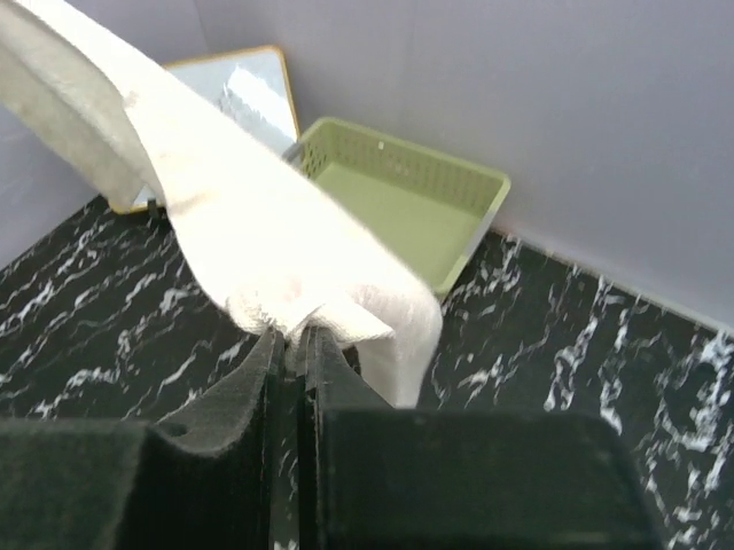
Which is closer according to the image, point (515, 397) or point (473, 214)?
point (515, 397)

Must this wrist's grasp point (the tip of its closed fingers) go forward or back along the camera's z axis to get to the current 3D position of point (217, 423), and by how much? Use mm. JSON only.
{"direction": "back", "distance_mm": 74}

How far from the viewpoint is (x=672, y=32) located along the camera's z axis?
0.467 meters

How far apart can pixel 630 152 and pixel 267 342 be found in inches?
21.90

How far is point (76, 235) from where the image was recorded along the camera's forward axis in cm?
72.3

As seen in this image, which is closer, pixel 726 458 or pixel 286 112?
pixel 726 458

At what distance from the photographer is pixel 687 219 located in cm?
57.6

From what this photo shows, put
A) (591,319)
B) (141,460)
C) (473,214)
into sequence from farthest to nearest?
(473,214), (591,319), (141,460)

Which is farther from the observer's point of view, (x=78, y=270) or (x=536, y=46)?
(x=78, y=270)

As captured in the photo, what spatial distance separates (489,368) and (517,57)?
0.350 metres

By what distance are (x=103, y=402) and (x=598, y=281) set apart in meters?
0.634

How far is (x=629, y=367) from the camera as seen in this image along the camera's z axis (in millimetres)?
591

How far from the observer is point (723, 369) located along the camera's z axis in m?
0.589

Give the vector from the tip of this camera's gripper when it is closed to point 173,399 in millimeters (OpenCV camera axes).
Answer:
(-208, 129, 422)

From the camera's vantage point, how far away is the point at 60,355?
60.4 centimetres

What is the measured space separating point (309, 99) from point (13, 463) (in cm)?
83.1

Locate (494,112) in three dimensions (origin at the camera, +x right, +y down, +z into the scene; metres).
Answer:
(0.155, -0.199, 0.626)

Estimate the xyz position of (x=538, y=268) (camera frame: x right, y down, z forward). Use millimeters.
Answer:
(223, -8, 675)

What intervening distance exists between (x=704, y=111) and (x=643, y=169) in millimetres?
83

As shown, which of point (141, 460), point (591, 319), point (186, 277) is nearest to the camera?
point (141, 460)

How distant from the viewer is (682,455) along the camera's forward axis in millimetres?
534

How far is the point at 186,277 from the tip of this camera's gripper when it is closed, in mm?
574

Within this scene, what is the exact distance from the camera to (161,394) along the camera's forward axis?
1.882 ft

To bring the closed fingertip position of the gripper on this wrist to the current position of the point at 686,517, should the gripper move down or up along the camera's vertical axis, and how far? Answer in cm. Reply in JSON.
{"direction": "down", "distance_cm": 21.5}

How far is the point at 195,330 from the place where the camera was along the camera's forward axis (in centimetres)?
62.5

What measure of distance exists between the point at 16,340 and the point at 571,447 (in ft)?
2.494

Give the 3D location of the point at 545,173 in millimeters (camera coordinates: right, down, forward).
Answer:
(220, -126, 640)
